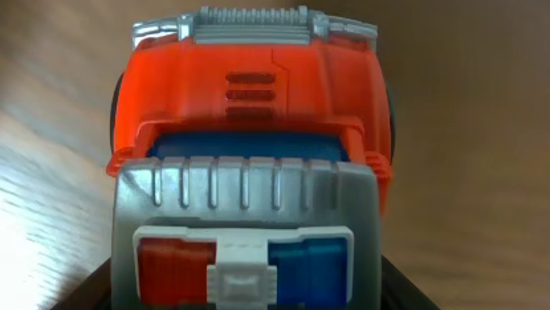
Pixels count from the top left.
Prompt: So how far away from us is the surface at (x=489, y=198) in this picture?
Response: 29.3 centimetres.

Prompt: Compute the norm of the vector from the surface at (x=249, y=109) to the surface at (x=541, y=51).
Response: Roughly 27.6 centimetres.

Prompt: Could you estimate how far the surface at (x=147, y=227) is from the camera?
Response: Somewhere near 6.7 centimetres.

Prompt: In this image, which is closer: the surface at (x=541, y=51) or the surface at (x=314, y=80)?
Response: Closer: the surface at (x=314, y=80)

Prompt: What distance separates the surface at (x=102, y=200) from the camera?
Response: 23.6 centimetres, roughly.

Prompt: Is the separation between the surface at (x=371, y=134) and the camera under 20 centimetres? (yes/no)
Response: Yes.

Prompt: Quick one: depth of the surface at (x=249, y=109)?
Response: Approximately 7.9 centimetres.

